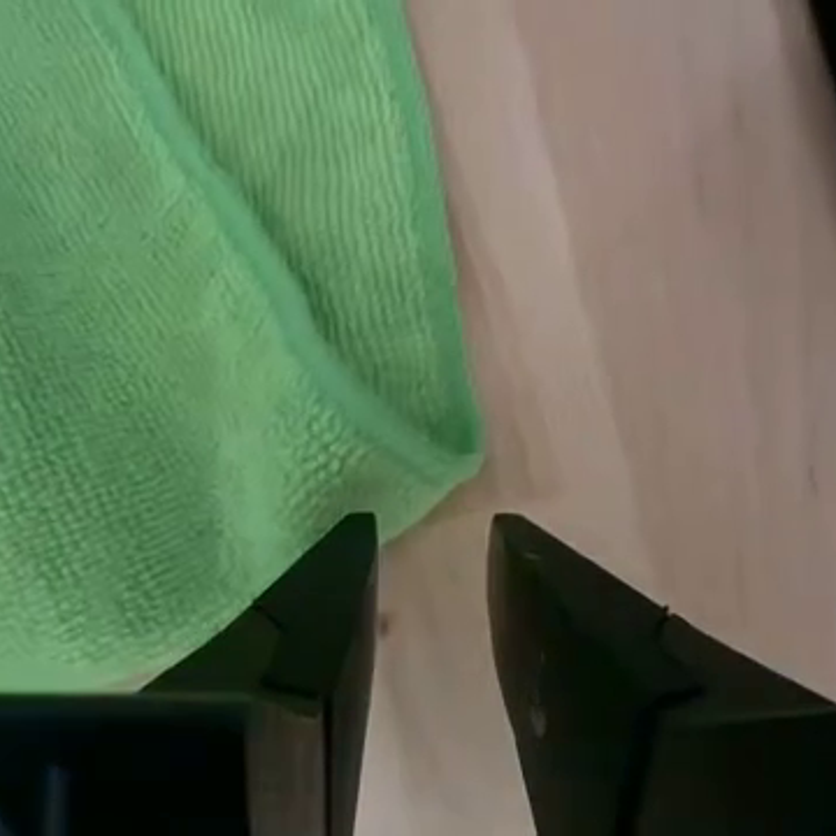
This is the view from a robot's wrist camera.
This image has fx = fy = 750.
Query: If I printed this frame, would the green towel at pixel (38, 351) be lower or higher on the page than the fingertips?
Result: Higher.
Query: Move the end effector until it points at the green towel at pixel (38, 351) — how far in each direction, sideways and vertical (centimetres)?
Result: 6.3 cm left, then 2.5 cm up.
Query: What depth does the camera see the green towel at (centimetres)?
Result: 12.3 cm.
